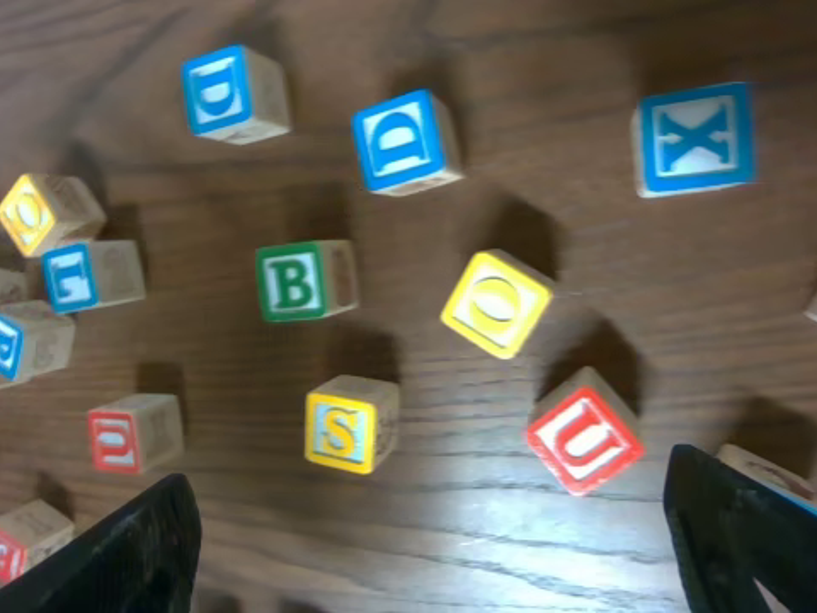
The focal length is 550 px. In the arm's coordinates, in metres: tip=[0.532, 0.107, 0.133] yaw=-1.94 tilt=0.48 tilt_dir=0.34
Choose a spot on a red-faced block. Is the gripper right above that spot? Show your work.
Red-faced block: at (582, 428)
Going straight down, the gripper lands at: (523, 366)
Error right in the picture ≈ 0.025 m
Error up in the picture ≈ -0.015 m
Picture right, in the arm's axes = (cos(yaw), sin(yaw)) = (cos(-1.94), sin(-1.94)) = (-0.361, -0.933)
Picture up, in the arm's axes = (-sin(yaw), cos(yaw)) = (0.933, -0.361)
Move = error right × picture right + error up × picture up = 0.025 × (-0.361, -0.933) + (-0.015) × (0.933, -0.361) = (-0.023, -0.018) m
Goal = tip + move = (0.532, 0.107) + (-0.023, -0.018) = (0.509, 0.089) m
Distance to move = √((-0.023)² + (-0.018)²) = 0.029 m
Lined up (within 0.02 m)? 0.029 ≥ 0.02, so no
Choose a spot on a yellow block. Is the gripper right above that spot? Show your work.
Yellow block: at (499, 298)
Going straight down, the gripper lands at: (523, 366)
Error right in the picture ≈ -0.004 m
Error up in the picture ≈ 0.030 m
Picture right, in the arm's axes = (cos(yaw), sin(yaw)) = (cos(-1.94), sin(-1.94)) = (-0.361, -0.933)
Picture up, in the arm's axes = (-sin(yaw), cos(yaw)) = (0.933, -0.361)
Move = error right × picture right + error up × picture up = -0.004 × (-0.361, -0.933) + 0.030 × (0.933, -0.361) = (0.029, -0.007) m
Goal = tip + move = (0.532, 0.107) + (0.029, -0.007) = (0.561, 0.100) m
Distance to move = √(0.029² + (-0.007)²) = 0.030 m
Lined up (within 0.02 m)? 0.030 ≥ 0.02, so no
